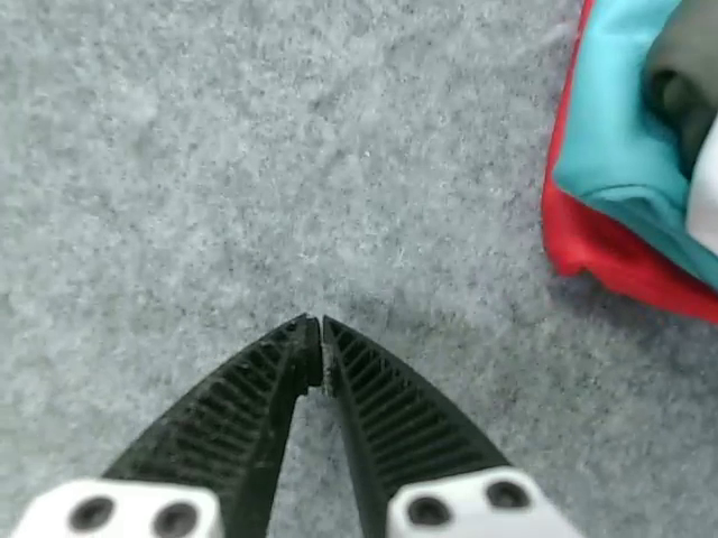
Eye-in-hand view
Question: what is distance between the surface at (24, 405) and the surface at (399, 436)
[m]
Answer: 0.098 m

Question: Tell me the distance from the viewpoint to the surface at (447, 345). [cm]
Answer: 13.9 cm

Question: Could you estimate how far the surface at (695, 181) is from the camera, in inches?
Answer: 4.0 in

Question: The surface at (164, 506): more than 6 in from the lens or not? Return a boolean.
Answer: False

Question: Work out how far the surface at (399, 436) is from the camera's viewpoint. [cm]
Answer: 9.1 cm

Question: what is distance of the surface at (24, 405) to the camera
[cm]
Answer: 12.8 cm

